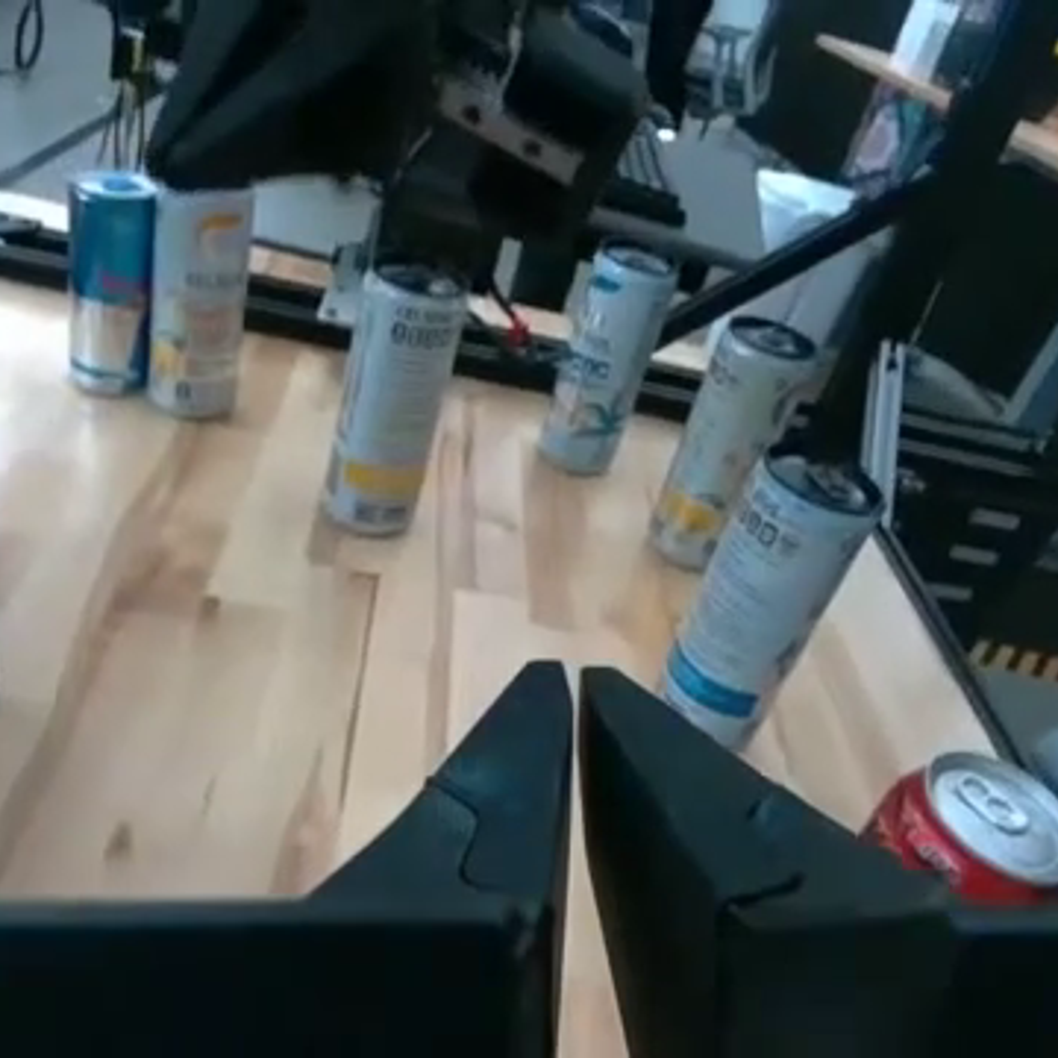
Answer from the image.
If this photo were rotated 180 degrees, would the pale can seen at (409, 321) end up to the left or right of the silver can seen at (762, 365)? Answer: right
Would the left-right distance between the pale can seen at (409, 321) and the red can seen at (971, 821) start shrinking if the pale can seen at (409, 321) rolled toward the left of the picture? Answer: no
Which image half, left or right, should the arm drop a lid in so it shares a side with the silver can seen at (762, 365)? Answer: right
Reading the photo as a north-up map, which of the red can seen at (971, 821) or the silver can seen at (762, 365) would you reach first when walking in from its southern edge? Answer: the red can
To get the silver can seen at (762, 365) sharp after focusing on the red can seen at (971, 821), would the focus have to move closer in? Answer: no
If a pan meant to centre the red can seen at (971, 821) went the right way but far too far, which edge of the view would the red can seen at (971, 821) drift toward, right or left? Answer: left
